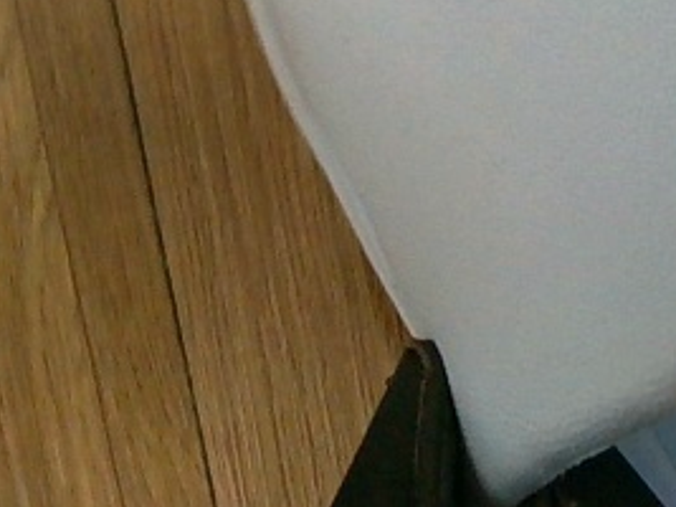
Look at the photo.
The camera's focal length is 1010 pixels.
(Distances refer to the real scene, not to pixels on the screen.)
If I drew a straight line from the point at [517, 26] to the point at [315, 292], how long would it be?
About 9.9 centimetres

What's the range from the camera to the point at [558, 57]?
About 7.5 centimetres

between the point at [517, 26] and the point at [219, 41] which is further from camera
The point at [219, 41]

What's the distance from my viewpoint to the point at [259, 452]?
About 17.9 centimetres

